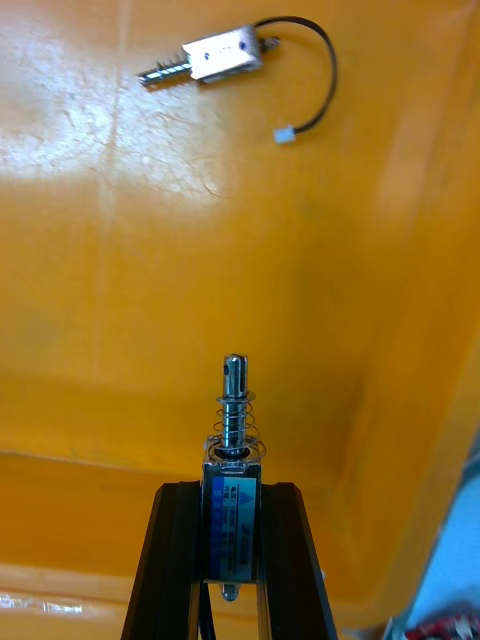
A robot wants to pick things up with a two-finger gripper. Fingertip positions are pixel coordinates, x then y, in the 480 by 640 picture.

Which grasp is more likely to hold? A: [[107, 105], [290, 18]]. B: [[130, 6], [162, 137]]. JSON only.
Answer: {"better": "A", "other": "slips"}

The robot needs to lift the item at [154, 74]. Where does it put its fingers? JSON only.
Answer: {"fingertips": [[188, 21], [208, 112]]}

